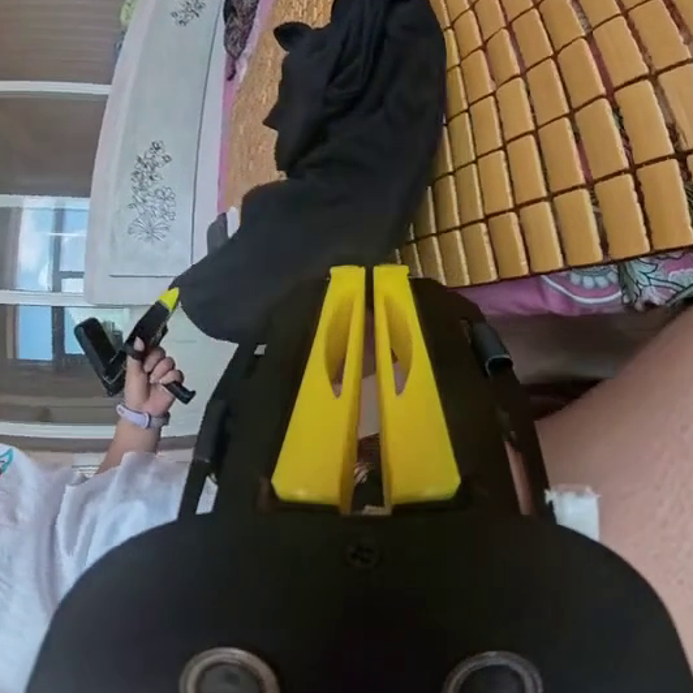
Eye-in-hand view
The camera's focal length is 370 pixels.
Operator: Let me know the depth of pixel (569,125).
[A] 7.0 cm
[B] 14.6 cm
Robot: [B] 14.6 cm
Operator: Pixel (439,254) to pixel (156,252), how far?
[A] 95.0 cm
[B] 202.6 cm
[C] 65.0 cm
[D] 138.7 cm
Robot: [D] 138.7 cm
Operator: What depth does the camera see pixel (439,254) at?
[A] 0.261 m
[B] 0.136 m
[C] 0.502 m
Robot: [A] 0.261 m
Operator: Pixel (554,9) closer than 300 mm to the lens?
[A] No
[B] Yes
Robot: [B] Yes
